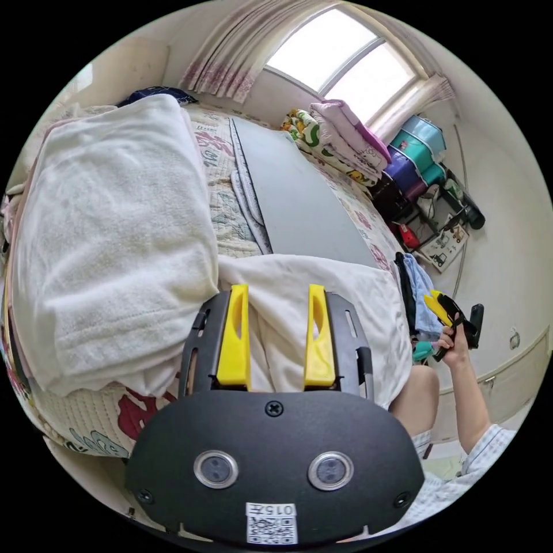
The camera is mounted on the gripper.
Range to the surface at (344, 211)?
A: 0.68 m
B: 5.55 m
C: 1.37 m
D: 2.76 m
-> A
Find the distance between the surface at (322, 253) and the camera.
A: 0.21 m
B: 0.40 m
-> B
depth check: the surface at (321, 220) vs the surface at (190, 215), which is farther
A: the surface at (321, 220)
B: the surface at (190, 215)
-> A
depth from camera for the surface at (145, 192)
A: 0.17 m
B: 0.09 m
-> B
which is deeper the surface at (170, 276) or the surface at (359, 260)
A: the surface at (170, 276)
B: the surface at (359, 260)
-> B
